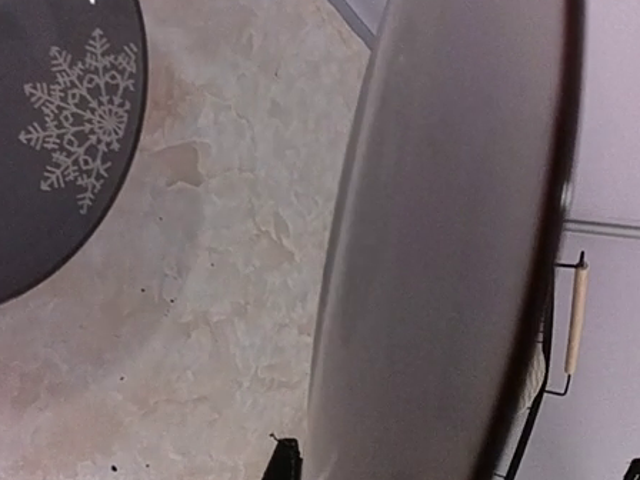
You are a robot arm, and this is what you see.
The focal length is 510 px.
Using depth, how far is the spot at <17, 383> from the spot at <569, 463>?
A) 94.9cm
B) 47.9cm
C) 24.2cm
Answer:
A) 94.9cm
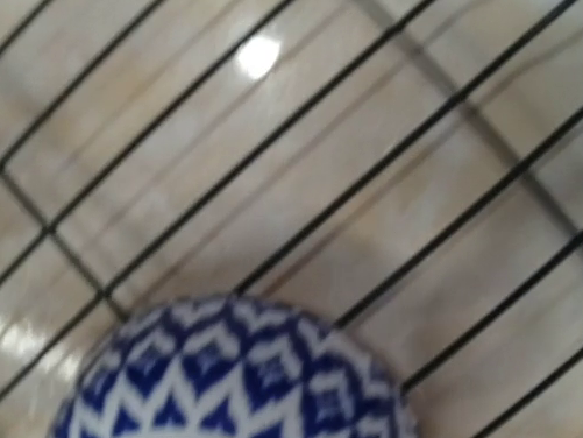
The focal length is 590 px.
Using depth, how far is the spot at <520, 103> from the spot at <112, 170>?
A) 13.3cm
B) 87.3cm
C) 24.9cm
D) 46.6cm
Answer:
A) 13.3cm
